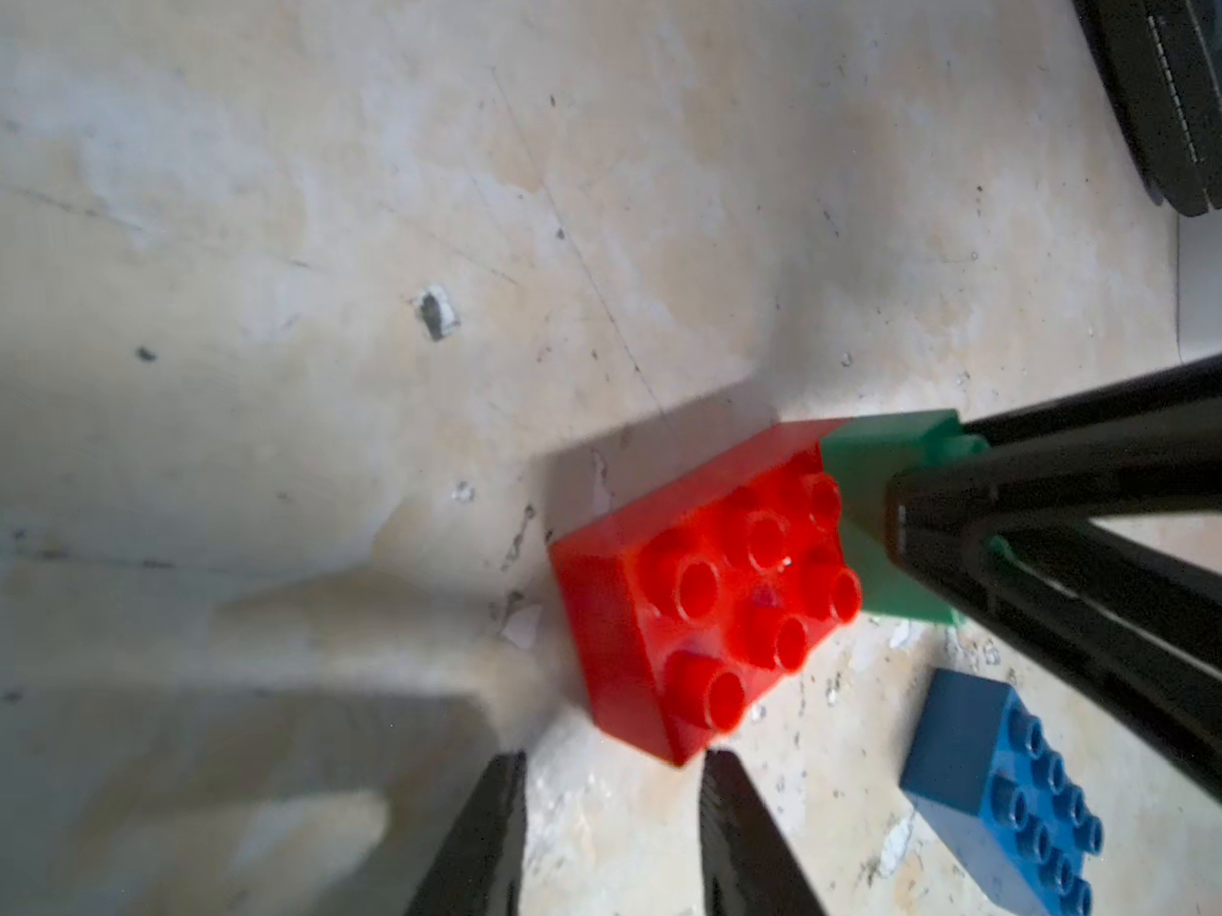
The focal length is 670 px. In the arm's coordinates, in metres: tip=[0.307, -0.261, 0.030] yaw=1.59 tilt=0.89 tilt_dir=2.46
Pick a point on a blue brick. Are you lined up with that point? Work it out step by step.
Blue brick: at (987, 774)
Spot straight below the gripper: (564, 756)
Offset right in the image ≈ 0.105 m
Offset up in the image ≈ -0.020 m
Image right, in the arm's axes = (cos(yaw), sin(yaw)) = (cos(1.59), sin(1.59)) = (-0.019, 1.000)
Image up, in the arm's axes = (-sin(yaw), cos(yaw)) = (-1.000, -0.019)
Move = offset right × image right + offset up × image up = 0.105 × (-0.019, 1.000) + (-0.020) × (-1.000, -0.019) = (0.018, 0.105) m
Target = tip + move = (0.307, -0.261) + (0.018, 0.105) = (0.325, -0.156) m
Length of the move = √(0.018² + 0.105²) = 0.107 m
Lined up (within 0.02 m)? 0.107 ≥ 0.02, so no
